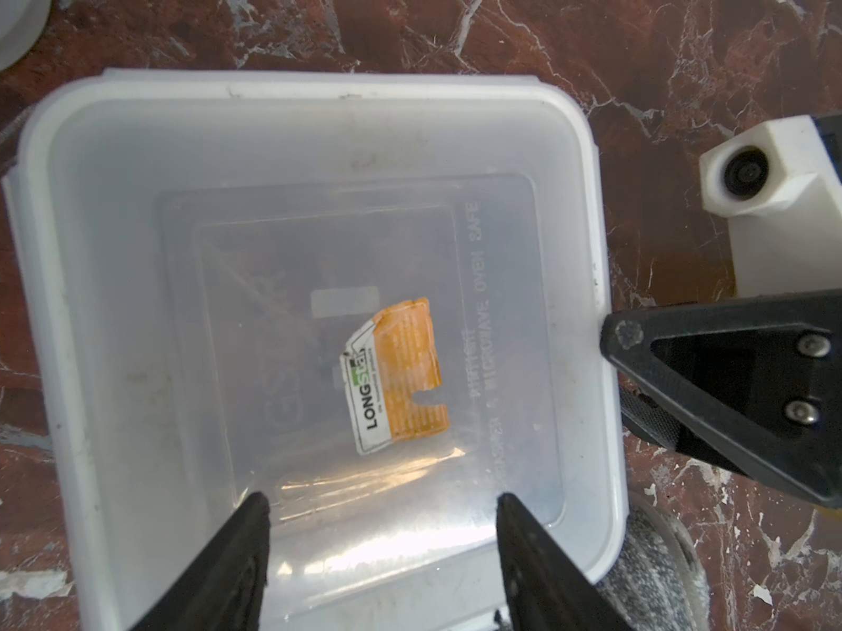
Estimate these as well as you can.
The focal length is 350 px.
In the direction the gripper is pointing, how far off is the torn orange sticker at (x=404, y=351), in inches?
2.3

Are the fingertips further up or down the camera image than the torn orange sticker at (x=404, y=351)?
down

